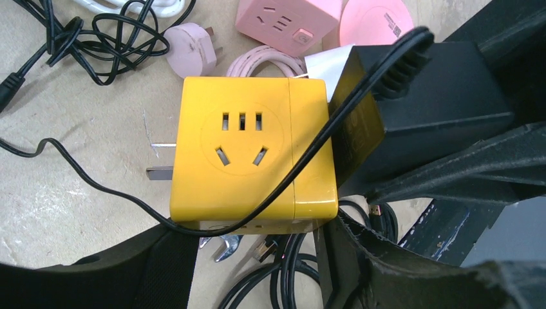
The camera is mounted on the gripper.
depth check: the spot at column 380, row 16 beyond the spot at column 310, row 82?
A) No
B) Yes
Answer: B
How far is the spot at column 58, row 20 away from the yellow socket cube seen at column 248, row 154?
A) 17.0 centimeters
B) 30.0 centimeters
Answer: A
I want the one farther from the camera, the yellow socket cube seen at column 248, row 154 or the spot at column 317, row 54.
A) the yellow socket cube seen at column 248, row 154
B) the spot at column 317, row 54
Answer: B
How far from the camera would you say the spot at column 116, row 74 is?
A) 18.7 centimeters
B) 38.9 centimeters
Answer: A
